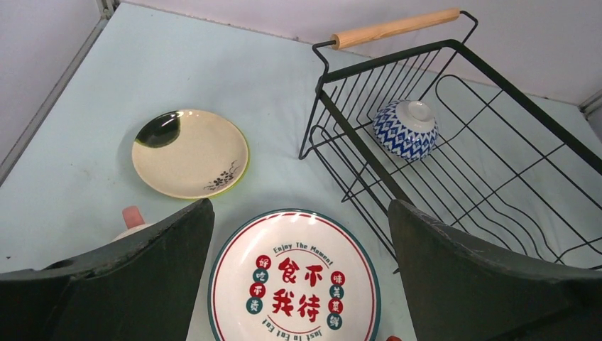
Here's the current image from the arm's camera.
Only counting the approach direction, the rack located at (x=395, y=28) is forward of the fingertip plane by 31 cm.
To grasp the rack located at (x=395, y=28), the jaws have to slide right.
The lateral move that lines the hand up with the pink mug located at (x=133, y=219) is 16 cm left.
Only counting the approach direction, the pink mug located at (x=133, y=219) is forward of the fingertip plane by 7 cm.
